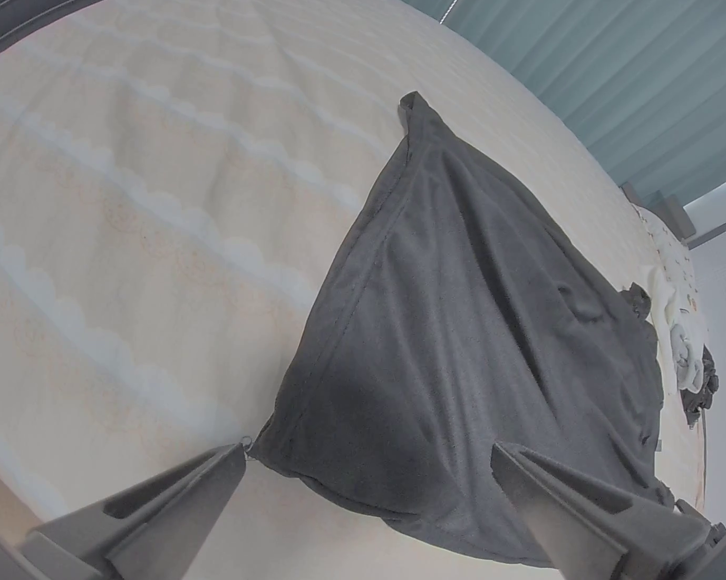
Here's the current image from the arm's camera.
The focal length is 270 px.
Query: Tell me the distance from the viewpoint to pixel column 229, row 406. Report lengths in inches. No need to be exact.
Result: 4 in
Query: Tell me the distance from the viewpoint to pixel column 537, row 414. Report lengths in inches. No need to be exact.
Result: 7 in
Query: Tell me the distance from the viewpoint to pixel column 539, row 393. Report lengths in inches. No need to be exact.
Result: 7 in
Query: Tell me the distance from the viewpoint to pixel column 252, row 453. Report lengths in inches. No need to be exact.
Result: 4 in
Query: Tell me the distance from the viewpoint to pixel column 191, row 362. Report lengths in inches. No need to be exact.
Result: 4 in
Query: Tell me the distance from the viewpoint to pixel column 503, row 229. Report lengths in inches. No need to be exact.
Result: 9 in
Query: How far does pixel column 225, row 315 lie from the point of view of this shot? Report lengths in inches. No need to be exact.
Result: 5 in
